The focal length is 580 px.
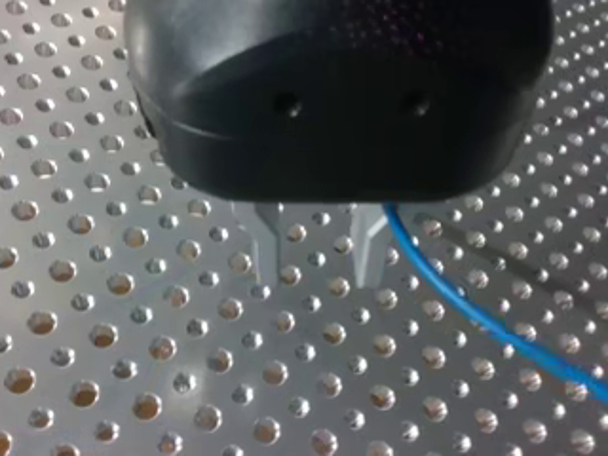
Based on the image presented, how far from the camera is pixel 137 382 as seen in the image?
0.187 metres

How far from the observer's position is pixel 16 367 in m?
0.179

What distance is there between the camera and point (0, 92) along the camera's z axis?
0.766ft

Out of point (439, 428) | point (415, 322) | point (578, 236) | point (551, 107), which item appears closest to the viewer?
point (439, 428)

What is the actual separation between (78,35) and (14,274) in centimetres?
12.1

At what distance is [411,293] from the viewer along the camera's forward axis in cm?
23.5

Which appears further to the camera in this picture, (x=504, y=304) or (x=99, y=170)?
(x=504, y=304)

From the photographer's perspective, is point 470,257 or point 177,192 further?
point 470,257

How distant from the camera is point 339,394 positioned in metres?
0.205

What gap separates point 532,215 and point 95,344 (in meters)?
0.201

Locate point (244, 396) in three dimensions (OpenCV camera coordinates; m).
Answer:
(-0.021, 0.058, 0.196)

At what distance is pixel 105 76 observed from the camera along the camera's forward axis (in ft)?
0.819

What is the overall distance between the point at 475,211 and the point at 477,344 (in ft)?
0.215

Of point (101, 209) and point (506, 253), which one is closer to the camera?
point (101, 209)

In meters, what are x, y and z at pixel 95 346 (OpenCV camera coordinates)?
(-0.070, 0.040, 0.190)

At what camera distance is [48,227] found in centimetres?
20.7

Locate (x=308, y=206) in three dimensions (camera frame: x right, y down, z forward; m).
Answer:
(0.002, -0.009, 0.244)

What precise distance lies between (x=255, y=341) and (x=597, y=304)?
15.4cm

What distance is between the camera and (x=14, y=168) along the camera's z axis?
21.5cm

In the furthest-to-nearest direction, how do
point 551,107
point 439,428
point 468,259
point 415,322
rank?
point 551,107, point 468,259, point 415,322, point 439,428

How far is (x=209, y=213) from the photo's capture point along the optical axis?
0.750 feet

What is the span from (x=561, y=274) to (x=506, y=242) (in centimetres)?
2.8

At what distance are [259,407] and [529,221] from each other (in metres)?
0.157
